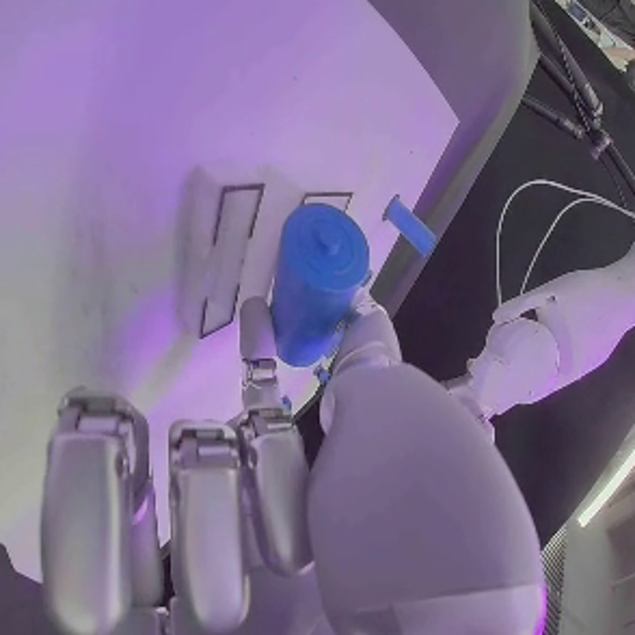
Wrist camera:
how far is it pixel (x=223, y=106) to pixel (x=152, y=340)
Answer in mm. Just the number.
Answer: 76
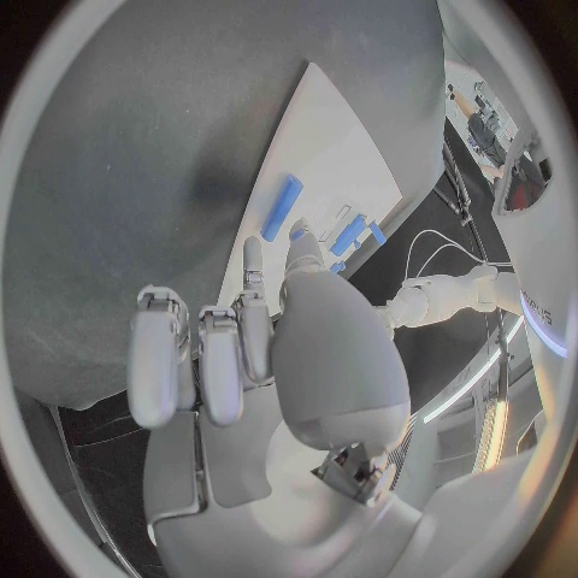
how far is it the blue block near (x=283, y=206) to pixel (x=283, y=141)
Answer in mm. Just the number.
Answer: 40
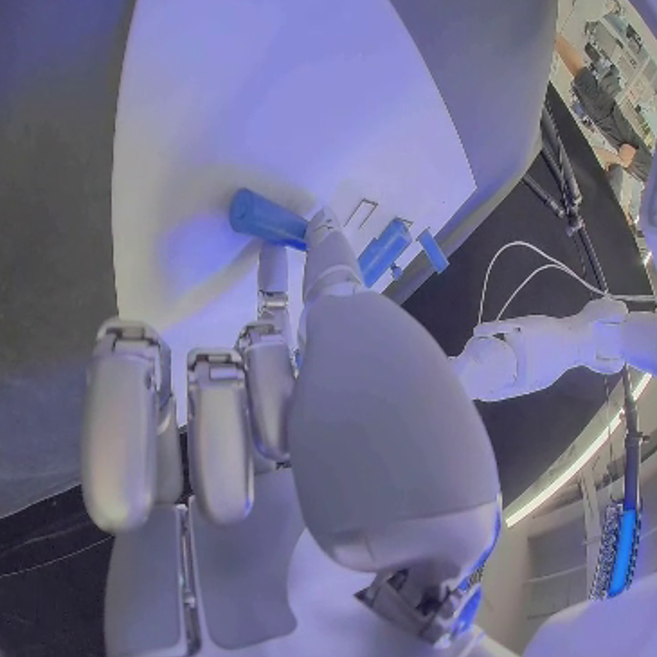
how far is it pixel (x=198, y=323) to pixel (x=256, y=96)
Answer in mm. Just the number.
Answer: 113
